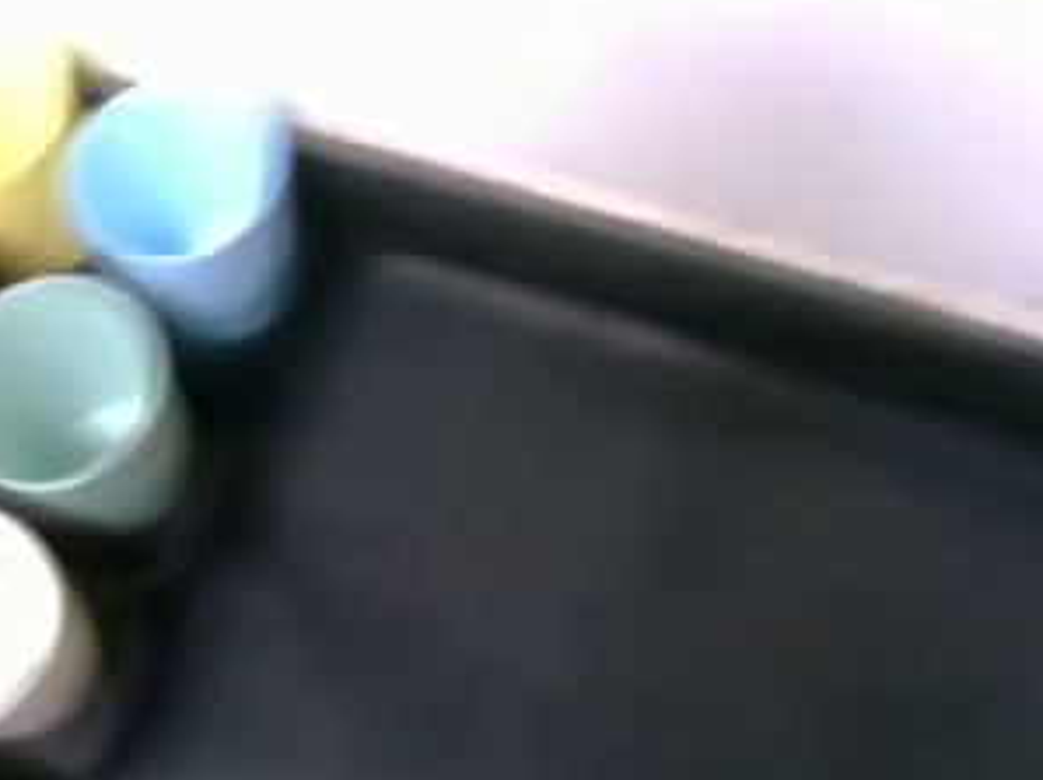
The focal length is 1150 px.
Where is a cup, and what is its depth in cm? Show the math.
Location: (183, 162)
Edge pixels: (182, 96), (182, 330)
Size in the image = 330 - 96 = 234 px
Actual size ≈ 7.6 cm
Depth = focal length × actual size / size in the image = 1150 × 7.6 / 234 = 37.4 cm
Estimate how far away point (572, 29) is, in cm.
32.2
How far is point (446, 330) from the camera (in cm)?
42.1
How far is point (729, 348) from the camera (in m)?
0.407
